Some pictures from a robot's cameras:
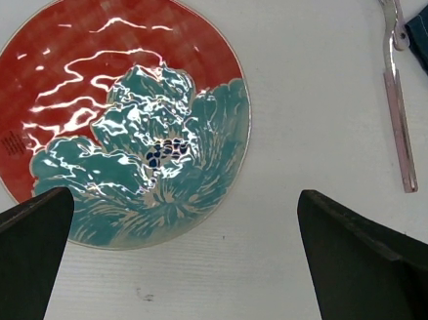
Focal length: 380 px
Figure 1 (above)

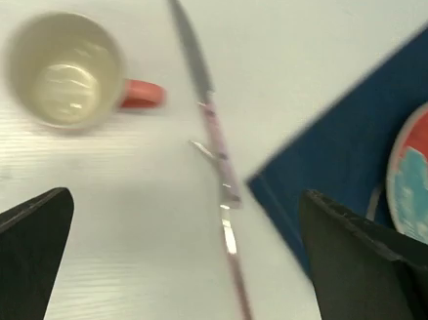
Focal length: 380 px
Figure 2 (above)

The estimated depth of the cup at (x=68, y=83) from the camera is 13.5 in.
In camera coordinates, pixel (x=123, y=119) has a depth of 14.3 in.
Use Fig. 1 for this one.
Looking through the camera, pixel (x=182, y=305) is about 13.4 in away.
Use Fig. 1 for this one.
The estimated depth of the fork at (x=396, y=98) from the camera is 14.1 in.
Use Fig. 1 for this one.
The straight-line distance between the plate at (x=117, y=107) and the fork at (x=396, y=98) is 10.0 in.
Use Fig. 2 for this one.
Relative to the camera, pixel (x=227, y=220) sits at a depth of 15.8 in.
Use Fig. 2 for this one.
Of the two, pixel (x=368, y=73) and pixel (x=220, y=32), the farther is pixel (x=368, y=73).
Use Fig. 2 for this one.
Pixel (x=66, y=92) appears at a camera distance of 13.6 in.
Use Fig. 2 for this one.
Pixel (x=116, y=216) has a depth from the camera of 14.2 in.
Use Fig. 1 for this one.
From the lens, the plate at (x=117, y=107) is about 12.6 in away.
